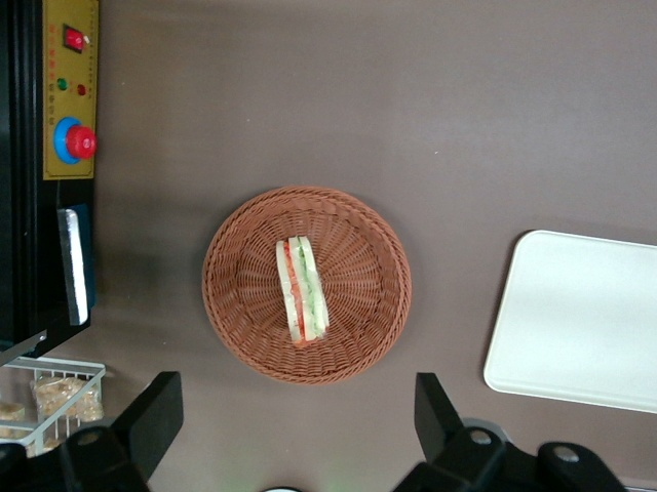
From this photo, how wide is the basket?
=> 29.4 centimetres
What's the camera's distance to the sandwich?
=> Looks like 52.2 centimetres.
